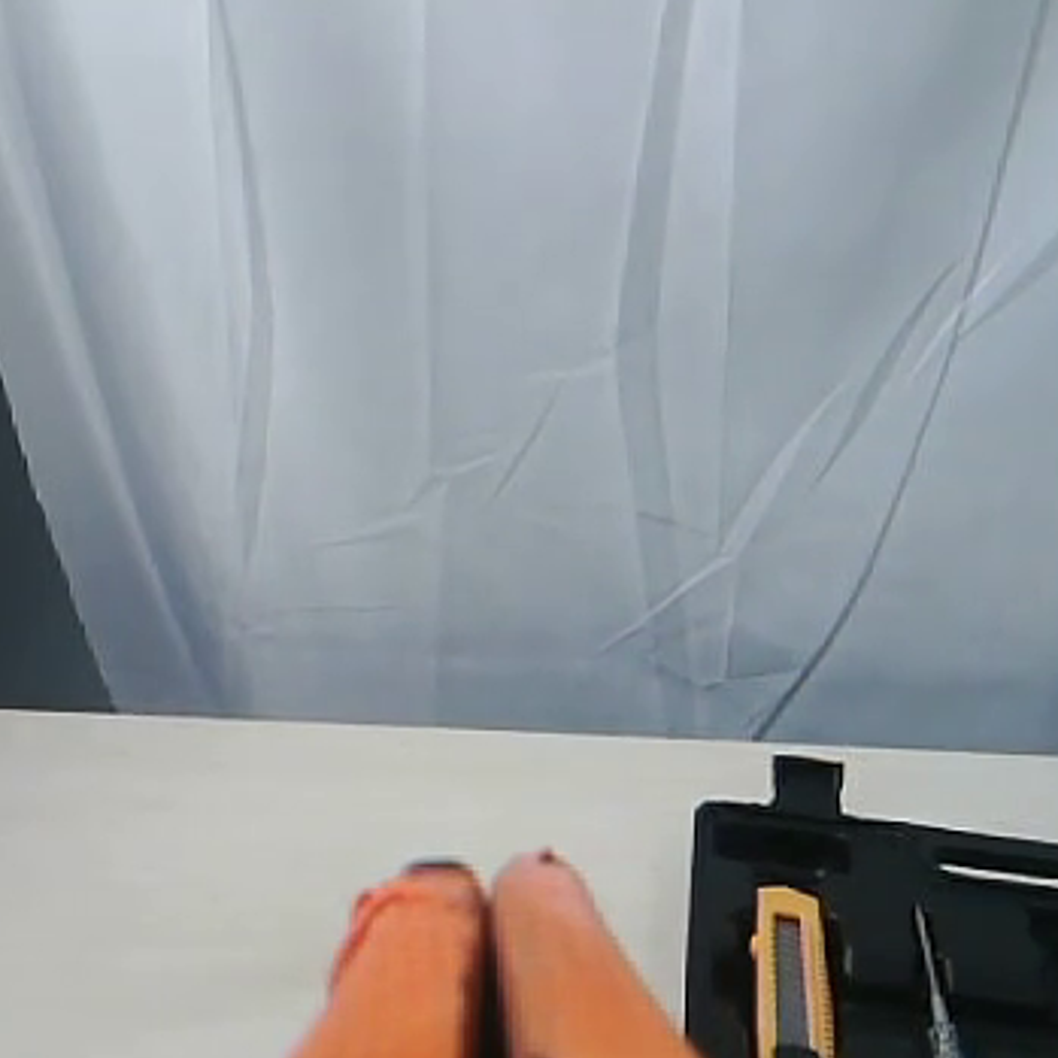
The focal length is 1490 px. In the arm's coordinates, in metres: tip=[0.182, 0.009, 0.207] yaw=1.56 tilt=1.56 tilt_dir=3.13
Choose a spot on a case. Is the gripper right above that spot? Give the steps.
Case: at (1056, 1035)
Going straight down, the gripper lands: below the image
Error right in the image: about 0.187 m
Error up in the image: about 0.258 m
Image right, in the arm's axes = (cos(yaw), sin(yaw)) = (cos(1.56), sin(1.56)) = (0.011, 1.000)
Image up, in the arm's axes = (-sin(yaw), cos(yaw)) = (-1.000, 0.011)
Move = error right * image right + error up * image up = 0.187 * (0.011, 1.000) + 0.258 * (-1.000, 0.011) = (-0.256, 0.190) m
New position = tip + move = (0.182, 0.009) + (-0.256, 0.190) = (-0.074, 0.199) m
Length of the move = sqrt((-0.256)^2 + 0.190^2) = 0.319 m
Lined up (within 0.02 m)? 0.319 >= 0.02, so no
